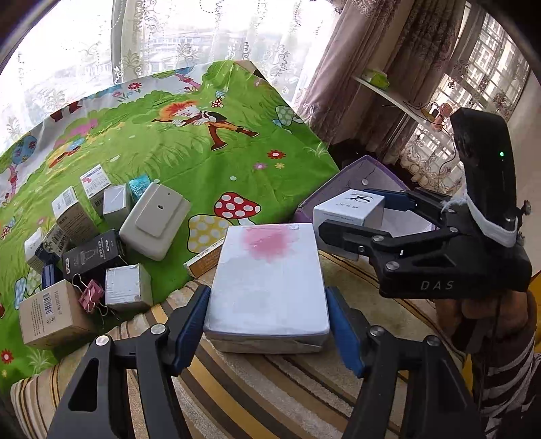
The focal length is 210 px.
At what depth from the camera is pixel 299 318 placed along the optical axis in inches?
3.72

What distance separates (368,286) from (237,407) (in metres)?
0.140

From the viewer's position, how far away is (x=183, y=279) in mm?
216

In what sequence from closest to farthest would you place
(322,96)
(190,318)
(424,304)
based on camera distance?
(190,318) → (424,304) → (322,96)

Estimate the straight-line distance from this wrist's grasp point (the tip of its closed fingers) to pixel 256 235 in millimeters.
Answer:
35

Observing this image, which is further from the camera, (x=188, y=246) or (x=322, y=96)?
(x=322, y=96)

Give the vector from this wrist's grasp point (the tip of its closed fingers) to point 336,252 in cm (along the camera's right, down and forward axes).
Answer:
(5.5, -2.0, 2.7)

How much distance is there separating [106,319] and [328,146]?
1.473m

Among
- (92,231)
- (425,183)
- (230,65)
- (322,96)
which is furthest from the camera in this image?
(425,183)

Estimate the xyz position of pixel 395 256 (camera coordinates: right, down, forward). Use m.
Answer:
(0.071, 0.013, 0.099)

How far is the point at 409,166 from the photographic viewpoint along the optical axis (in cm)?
147.6

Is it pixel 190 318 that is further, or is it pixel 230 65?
pixel 230 65

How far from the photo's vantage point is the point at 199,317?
0.092 meters

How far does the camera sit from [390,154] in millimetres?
1410

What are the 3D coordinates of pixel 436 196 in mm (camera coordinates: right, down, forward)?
(158, -34, 144)

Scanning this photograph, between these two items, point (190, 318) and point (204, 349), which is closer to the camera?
point (190, 318)

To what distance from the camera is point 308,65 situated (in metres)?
0.795

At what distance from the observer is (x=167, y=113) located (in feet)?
1.316

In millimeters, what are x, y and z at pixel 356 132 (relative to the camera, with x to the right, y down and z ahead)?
(790, -886, 1549)

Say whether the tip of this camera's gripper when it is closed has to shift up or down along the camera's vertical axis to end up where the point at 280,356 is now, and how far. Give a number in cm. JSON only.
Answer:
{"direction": "down", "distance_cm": 4.2}

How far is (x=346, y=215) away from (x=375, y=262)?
46mm

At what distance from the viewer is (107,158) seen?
11.41 inches

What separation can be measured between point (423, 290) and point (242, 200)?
25.3 cm

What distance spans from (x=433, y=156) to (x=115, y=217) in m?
1.992

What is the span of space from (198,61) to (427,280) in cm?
82.9

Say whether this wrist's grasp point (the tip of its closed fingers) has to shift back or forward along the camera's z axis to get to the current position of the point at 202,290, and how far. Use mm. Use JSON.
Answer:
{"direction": "back", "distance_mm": 26}

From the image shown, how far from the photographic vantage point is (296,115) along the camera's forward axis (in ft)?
1.346
